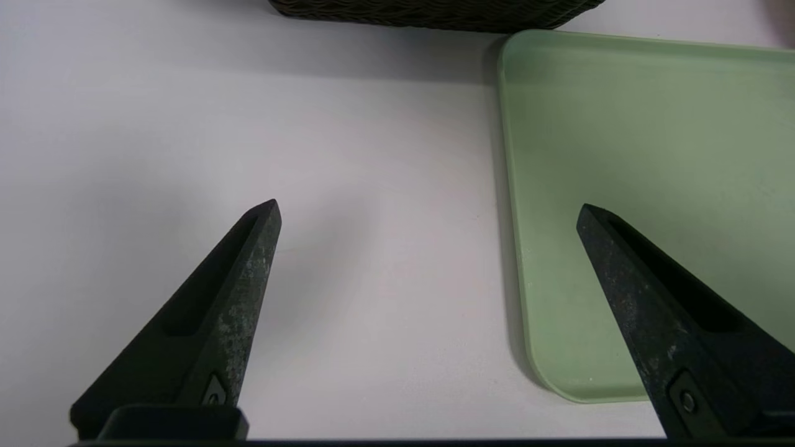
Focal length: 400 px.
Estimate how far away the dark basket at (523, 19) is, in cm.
29.2
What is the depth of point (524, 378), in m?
0.245
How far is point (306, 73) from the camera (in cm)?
28.6
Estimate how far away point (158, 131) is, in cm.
26.0
